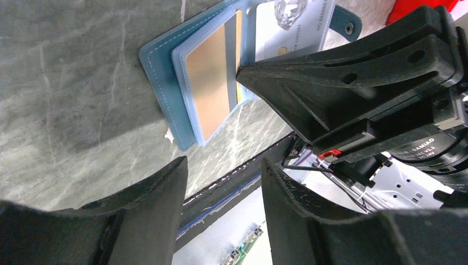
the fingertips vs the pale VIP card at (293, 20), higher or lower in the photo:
lower
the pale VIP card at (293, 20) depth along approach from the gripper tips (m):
0.086
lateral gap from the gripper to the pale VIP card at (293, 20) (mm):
47 right
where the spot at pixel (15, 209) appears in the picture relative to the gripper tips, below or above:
below
